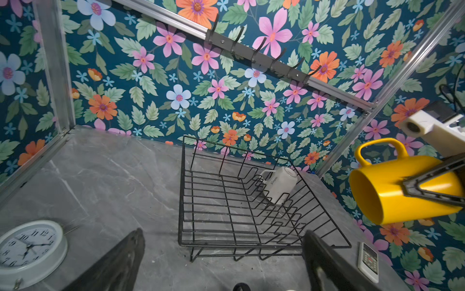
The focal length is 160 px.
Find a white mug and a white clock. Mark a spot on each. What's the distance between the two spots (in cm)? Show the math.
White mug: at (280, 184), depth ≈ 53.8 cm
White clock: at (34, 244), depth ≈ 27.0 cm
Offset in the image plane ≈ 50.5 cm
Depth offset = 53.8 - 27.0 = 26.8 cm
Distance = sqrt(offset in the image plane^2 + depth offset^2) = sqrt(50.5^2 + 26.8^2) = 57.2 cm
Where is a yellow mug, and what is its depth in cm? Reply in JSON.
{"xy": [375, 181], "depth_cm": 23.3}
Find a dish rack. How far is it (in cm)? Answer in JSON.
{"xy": [231, 223], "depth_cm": 46.6}
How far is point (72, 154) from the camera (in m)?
0.47
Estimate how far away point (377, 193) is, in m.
0.23
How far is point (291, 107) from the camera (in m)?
0.71
